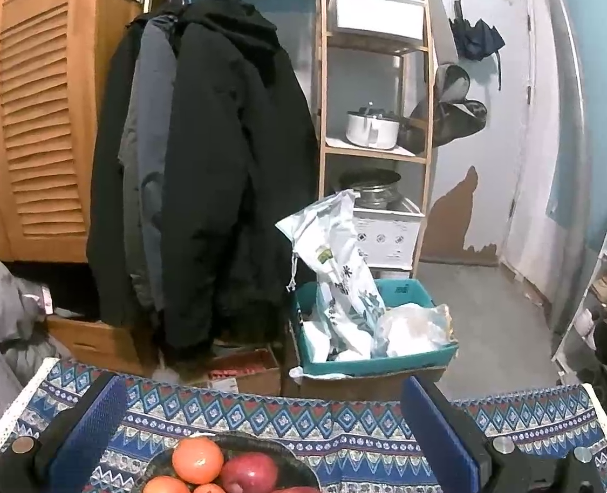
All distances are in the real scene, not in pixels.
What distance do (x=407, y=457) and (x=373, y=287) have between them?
17.83 inches

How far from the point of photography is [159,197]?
0.572 m

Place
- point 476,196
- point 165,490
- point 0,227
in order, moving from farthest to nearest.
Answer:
point 476,196 > point 0,227 > point 165,490

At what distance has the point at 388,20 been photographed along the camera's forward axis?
633 mm

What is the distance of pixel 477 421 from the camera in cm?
44.6

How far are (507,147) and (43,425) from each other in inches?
84.83

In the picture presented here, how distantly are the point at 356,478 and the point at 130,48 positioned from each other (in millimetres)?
859

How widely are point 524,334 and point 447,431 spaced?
5.203 ft

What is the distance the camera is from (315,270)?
2.063 ft

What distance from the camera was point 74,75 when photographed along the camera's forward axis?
515 mm

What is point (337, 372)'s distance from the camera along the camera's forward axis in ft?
2.009

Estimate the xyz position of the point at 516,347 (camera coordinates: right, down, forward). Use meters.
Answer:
(0.947, 0.403, 1.181)

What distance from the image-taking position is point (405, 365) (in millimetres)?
637

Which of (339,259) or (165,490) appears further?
(339,259)

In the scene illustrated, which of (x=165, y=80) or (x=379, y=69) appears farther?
(x=379, y=69)

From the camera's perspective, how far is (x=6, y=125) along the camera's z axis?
0.532m

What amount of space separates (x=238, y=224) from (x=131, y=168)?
0.255m

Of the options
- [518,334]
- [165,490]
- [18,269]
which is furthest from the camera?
[518,334]

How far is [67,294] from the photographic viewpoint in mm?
861

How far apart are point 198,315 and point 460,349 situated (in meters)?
1.022

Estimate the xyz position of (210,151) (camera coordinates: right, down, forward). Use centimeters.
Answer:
(-16.3, -17.5, 56.6)

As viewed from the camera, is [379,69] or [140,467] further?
[379,69]

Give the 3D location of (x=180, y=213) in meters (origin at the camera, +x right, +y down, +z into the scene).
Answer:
(-0.218, -0.061, 0.563)
